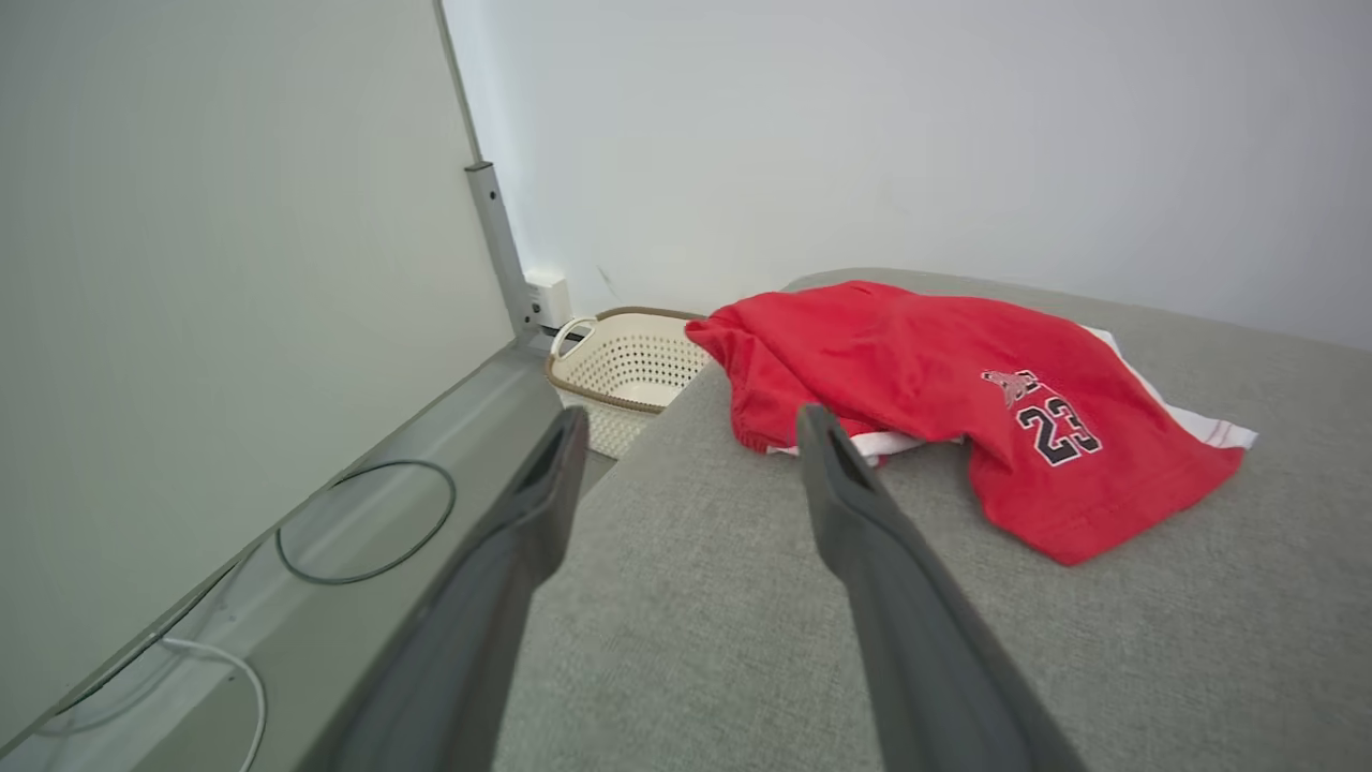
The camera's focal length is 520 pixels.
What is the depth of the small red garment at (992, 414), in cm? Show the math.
Actual size ≈ 24.2 cm
Edge pixels: (715, 312), (1207, 493)
Size in the image = √((1207 − 715)² + (493 − 312)²) = 524 px
Distance from the camera = focal length × actual size / size in the image = 520 × 24.2 / 524 = 24.0 cm
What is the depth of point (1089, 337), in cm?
25.9
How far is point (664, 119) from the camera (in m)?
0.640
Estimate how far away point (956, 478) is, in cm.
23.8
